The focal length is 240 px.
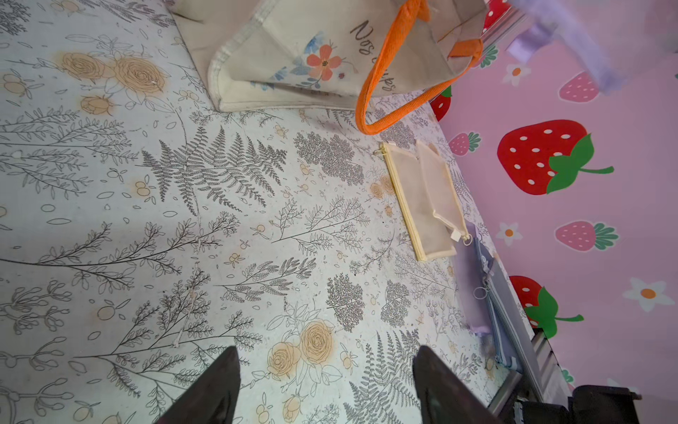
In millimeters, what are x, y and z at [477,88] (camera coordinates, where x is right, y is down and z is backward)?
(428, -359, -690)

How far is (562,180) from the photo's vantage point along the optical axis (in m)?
0.561

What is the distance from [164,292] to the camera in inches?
7.50

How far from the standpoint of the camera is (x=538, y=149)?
0.591 meters

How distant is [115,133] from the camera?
212 millimetres

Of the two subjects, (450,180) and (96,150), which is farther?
(450,180)

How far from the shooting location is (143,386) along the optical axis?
165mm

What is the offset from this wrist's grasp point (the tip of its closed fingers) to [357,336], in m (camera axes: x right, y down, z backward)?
(0.030, 0.077, -0.183)

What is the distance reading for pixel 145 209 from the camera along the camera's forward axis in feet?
0.669

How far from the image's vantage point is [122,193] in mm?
199

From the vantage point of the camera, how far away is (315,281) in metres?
0.273

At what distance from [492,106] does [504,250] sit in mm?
377

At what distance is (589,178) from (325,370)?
690 millimetres

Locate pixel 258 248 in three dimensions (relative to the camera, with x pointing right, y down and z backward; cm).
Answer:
(-7.6, 2.9, -24.9)

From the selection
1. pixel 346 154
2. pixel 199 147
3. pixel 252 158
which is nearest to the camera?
pixel 199 147

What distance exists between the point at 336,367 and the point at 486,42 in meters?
0.850

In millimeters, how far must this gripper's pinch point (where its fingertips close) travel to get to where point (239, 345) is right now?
147

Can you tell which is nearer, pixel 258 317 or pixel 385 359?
pixel 258 317

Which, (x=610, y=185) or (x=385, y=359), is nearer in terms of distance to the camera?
(x=385, y=359)

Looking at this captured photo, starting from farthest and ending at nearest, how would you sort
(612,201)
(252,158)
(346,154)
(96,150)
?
(612,201) → (346,154) → (252,158) → (96,150)

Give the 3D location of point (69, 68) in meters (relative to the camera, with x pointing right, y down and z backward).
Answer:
(-0.232, -0.127, -0.211)

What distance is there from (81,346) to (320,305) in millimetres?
189

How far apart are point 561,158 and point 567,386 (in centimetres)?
50.1

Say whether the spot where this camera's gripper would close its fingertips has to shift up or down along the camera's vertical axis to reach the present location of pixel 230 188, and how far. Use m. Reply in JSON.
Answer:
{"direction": "up", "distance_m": 0.082}

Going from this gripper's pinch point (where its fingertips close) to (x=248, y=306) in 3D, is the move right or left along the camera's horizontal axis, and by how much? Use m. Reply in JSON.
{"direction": "left", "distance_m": 0.078}

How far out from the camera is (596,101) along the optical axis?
1.700 ft

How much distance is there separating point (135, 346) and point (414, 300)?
1.080ft
